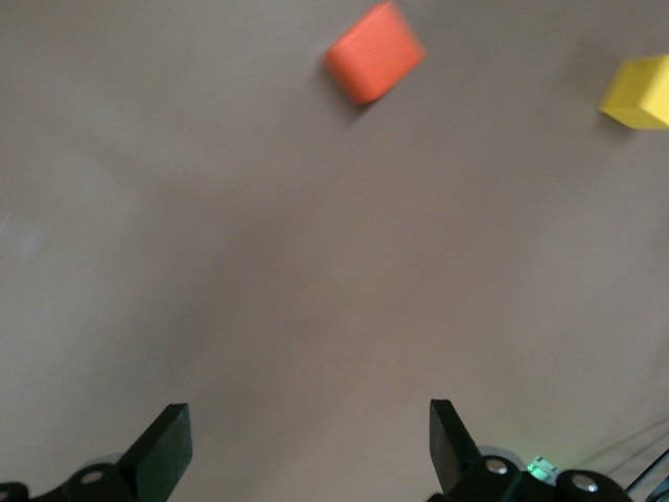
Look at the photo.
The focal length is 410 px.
With the gripper as reference, the orange cube near x=379, y=49 sits to the right.
The horizontal and vertical correction to target the yellow cube near x=635, y=99 is 28.5 cm to the right and 18.7 cm up.
In the gripper frame, the vertical correction needed to align with the orange cube near x=379, y=49 is 20.3 cm up.
